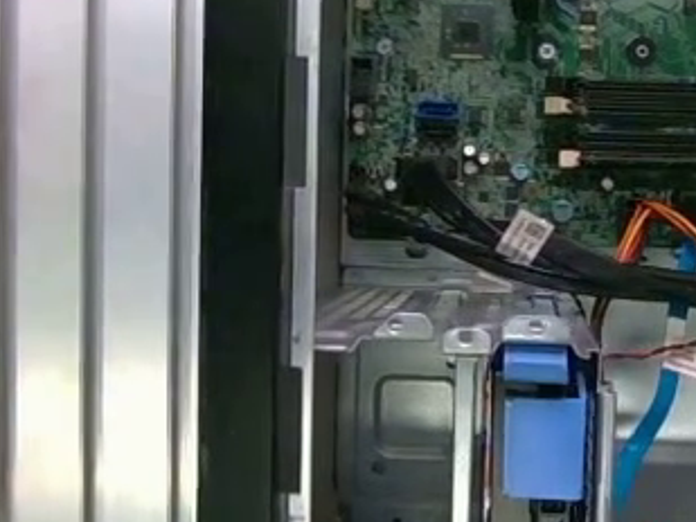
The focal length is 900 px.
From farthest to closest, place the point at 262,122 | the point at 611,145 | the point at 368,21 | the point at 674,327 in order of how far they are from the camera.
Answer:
the point at 368,21, the point at 611,145, the point at 674,327, the point at 262,122

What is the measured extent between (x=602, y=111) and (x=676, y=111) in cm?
3.0

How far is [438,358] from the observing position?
0.387 meters

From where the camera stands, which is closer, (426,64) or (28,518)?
(426,64)

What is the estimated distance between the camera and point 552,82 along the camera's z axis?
338 millimetres

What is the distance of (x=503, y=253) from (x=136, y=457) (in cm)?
20.9

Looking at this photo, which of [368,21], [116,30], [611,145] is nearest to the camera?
[611,145]

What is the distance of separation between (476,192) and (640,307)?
0.084m

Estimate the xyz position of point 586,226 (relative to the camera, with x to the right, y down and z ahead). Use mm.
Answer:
(98, -14, 357)

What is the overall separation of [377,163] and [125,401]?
159 mm

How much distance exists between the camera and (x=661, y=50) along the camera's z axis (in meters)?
0.348

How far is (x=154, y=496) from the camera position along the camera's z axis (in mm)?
421

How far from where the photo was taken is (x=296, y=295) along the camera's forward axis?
227mm

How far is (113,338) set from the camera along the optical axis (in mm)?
419

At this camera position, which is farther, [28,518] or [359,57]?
[28,518]

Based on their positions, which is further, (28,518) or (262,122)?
(28,518)

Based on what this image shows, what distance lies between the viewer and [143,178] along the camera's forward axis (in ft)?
1.350

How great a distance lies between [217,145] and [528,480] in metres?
0.115

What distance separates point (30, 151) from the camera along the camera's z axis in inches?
16.56

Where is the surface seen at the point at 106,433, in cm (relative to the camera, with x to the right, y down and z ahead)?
(-10.6, 7.7, 42.3)

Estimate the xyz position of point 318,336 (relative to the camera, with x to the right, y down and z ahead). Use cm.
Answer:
(-0.7, 2.0, 24.3)

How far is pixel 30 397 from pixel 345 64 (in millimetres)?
209

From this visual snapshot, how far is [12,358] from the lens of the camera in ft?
1.408
